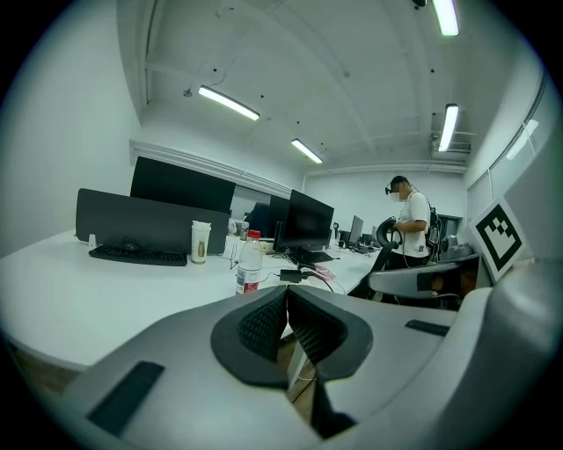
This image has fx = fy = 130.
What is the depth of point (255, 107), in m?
2.441
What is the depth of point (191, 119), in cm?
221.8
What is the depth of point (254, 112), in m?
2.003
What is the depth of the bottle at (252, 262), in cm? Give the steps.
Real size ≈ 6.1 cm
Endpoints: (238, 261), (261, 264)
Apparent size = √((261 − 238)² + (264 − 261)²) = 23 px
Depth = focal length × real size / apparent size = 130 × 6.1 / 23 = 34.5 cm
